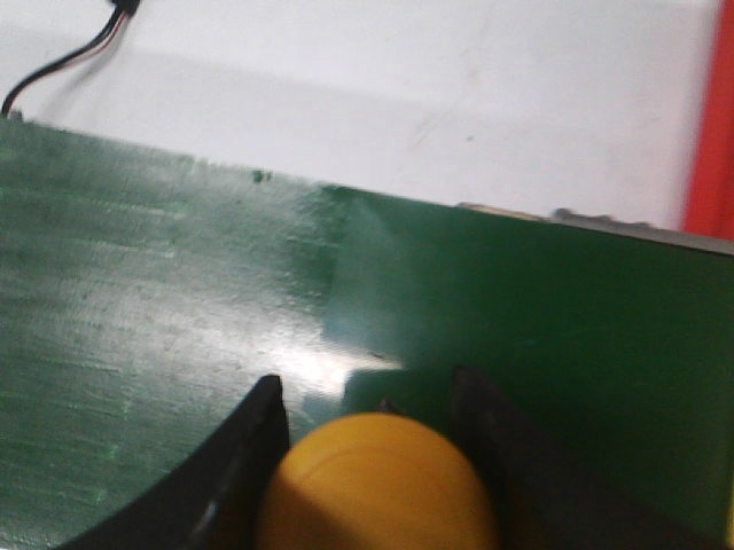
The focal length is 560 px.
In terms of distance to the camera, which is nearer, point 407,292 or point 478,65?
point 407,292

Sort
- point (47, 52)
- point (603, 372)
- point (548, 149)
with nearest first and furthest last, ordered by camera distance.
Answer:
point (603, 372) < point (548, 149) < point (47, 52)

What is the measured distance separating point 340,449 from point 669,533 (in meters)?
0.05

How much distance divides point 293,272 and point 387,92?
5.22 inches

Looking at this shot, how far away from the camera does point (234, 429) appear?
92 millimetres

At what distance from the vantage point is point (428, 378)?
193 millimetres

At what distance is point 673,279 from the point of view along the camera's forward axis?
0.19 meters

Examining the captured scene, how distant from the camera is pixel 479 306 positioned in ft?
0.64

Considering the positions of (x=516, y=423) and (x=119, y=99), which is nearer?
(x=516, y=423)

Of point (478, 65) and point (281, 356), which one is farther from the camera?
point (478, 65)

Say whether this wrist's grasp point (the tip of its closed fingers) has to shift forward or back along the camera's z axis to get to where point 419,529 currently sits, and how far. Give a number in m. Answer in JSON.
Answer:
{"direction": "back", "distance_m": 0.033}

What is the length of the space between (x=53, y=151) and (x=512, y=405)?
0.20 metres

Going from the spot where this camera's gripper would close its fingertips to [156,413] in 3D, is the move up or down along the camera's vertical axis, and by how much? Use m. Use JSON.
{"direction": "down", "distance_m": 0.020}

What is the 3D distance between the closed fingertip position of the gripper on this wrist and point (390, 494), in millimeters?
30

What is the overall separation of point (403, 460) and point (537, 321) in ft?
0.38

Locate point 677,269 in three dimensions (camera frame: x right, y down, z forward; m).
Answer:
(0.107, 0.003, 0.194)

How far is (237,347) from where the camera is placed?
0.20 meters

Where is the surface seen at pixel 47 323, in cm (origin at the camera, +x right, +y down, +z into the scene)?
(-11.2, 2.2, 20.3)

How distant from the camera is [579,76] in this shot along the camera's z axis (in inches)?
11.25

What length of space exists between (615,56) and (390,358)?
7.94 inches

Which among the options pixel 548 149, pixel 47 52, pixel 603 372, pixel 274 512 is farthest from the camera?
pixel 47 52

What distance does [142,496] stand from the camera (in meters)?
0.07

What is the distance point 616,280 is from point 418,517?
138mm

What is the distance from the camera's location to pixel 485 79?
0.948ft

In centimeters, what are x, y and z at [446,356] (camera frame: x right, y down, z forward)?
(2.9, 3.3, 19.4)

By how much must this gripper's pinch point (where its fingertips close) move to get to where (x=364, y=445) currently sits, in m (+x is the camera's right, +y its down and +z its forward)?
(-0.003, -0.002, -0.023)

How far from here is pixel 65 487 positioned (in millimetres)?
191
